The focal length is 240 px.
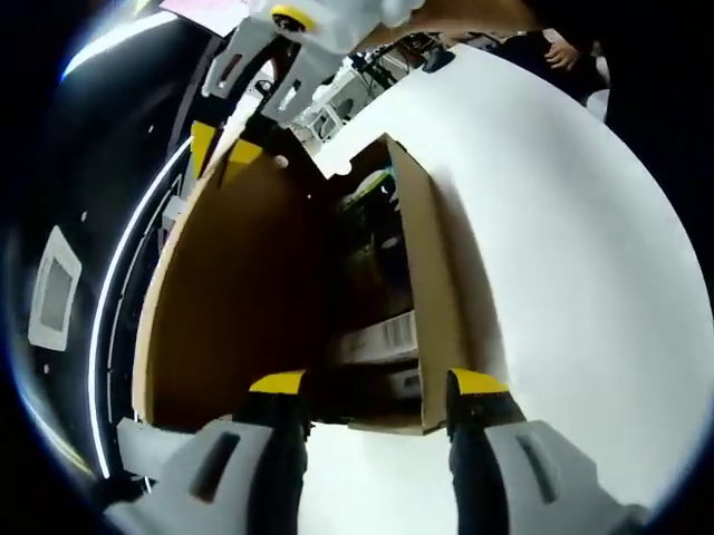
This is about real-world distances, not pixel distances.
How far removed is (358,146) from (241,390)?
53.9 cm

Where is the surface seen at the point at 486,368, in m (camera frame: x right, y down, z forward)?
(0.099, 0.088, 0.176)

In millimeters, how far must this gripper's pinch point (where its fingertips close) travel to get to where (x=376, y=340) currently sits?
64

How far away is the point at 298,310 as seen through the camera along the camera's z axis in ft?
0.746

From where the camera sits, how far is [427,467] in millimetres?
164

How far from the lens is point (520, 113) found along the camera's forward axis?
22.8 centimetres

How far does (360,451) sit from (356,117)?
79.5 centimetres

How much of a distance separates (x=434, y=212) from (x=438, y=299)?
116 millimetres

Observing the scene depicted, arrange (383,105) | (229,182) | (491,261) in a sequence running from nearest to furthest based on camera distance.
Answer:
(229,182) → (491,261) → (383,105)

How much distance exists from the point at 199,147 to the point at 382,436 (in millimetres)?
323

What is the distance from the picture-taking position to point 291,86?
120 millimetres

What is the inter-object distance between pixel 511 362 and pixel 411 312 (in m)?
0.101

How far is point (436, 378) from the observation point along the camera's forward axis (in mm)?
131

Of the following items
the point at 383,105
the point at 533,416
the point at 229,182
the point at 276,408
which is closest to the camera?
the point at 276,408

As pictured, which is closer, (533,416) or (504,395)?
(504,395)

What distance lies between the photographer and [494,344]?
180 mm

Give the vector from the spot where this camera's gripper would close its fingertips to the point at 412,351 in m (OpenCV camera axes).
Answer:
(0.030, 0.010, 0.039)

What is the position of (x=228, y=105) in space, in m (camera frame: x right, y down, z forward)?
(-0.103, -0.115, 0.111)

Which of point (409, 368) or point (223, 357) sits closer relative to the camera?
point (223, 357)

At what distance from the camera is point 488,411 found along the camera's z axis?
6.9 cm

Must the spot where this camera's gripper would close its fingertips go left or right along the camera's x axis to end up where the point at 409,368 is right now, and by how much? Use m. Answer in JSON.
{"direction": "right", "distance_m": 0.034}

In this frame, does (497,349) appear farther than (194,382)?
Yes

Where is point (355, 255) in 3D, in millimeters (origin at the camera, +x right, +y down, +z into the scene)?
(-20, -13, 246)

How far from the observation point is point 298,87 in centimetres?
12.4

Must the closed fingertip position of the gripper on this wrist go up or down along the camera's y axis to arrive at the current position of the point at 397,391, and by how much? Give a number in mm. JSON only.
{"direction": "down", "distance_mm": 61}

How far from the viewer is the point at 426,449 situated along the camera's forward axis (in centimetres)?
17.5

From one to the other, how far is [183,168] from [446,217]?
5681 millimetres
